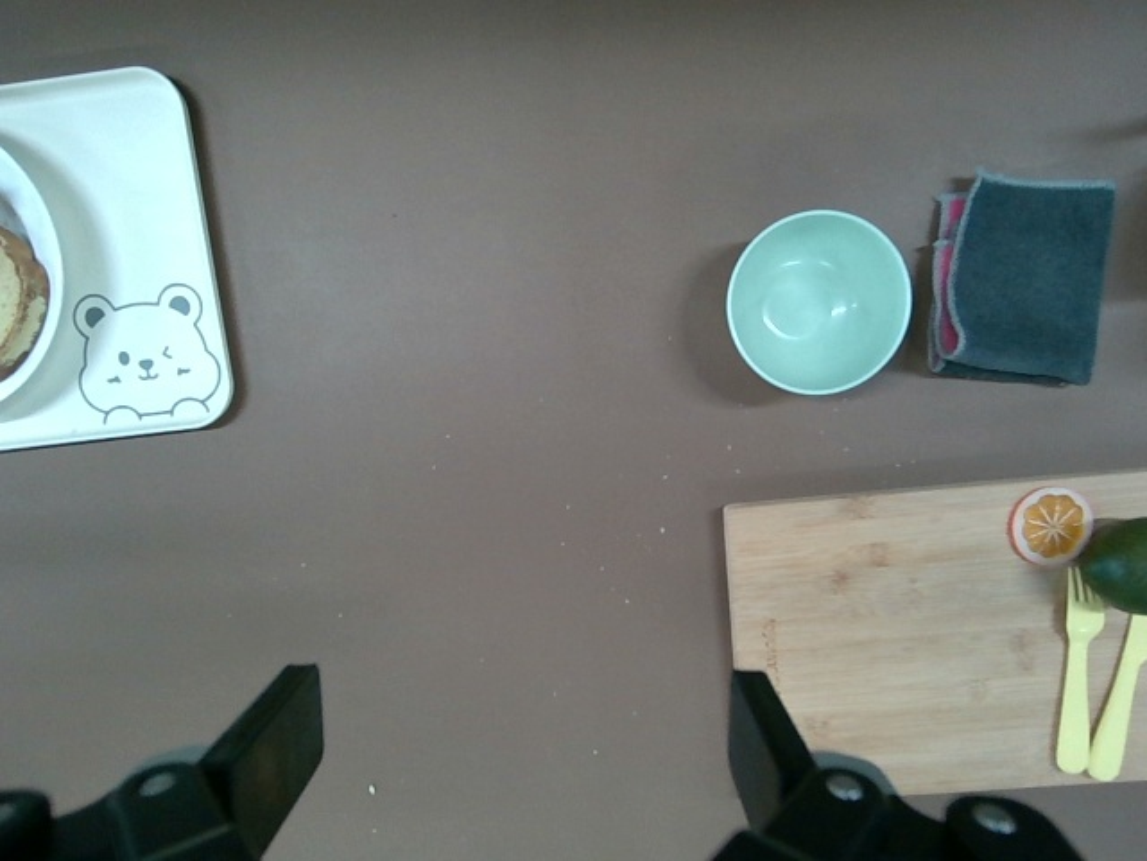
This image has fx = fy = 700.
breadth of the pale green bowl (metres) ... 0.117
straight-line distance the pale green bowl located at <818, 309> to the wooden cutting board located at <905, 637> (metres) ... 0.255
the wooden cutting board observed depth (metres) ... 0.518
